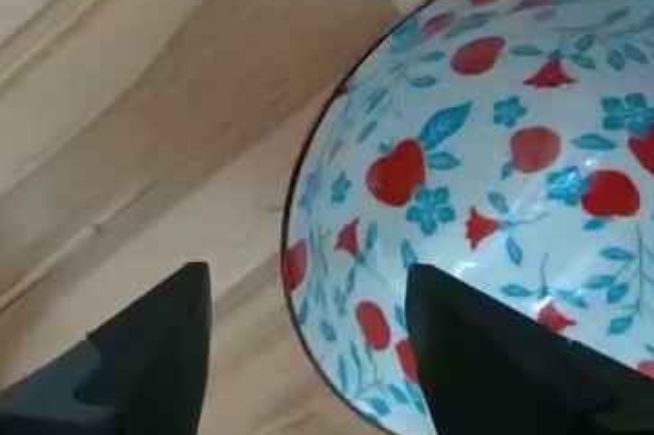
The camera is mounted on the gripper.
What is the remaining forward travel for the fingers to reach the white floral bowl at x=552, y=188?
6.9 centimeters

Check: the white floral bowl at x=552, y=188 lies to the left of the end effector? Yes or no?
no

